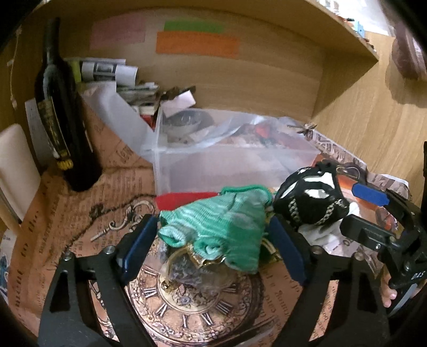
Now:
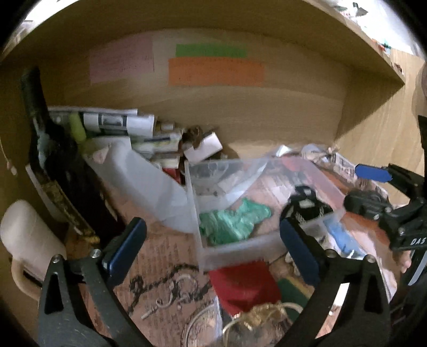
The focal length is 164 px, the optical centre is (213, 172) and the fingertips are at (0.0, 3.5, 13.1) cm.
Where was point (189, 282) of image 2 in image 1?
[146, 208]
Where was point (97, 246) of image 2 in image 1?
[70, 173]
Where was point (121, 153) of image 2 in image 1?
[107, 93]
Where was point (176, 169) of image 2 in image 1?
[151, 116]
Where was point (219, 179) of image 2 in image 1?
[191, 131]
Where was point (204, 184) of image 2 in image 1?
[176, 134]
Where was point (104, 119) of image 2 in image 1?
[98, 66]
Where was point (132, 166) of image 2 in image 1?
[114, 104]
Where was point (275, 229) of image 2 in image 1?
[240, 172]
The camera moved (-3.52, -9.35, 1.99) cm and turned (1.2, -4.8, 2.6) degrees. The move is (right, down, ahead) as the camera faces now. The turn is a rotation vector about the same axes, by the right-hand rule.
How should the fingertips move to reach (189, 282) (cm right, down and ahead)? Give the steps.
Same point in image 1: (146, 208)
Lens distortion: too large to triangulate
Depth ≈ 18.2 cm
Right of the camera ≈ -3.2 cm
Down from the camera ≈ 14.8 cm
From the fingertips = (right, down, depth) − fingertips = (-3.2, 14.8, 18.2) − (0.0, 3.5, 13.1) = (-3.2, 11.3, 5.1) cm
Between the fingers? no
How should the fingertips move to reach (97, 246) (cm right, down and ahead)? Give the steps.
Same point in image 1: (70, 173)
Lens distortion: too large to triangulate
Depth ≈ 18.0 cm
Right of the camera ≈ -17.4 cm
Down from the camera ≈ 11.0 cm
From the fingertips = (right, down, depth) − fingertips = (-17.4, 11.0, 18.0) − (0.0, 3.5, 13.1) = (-17.4, 7.5, 4.9) cm
Between the fingers? no
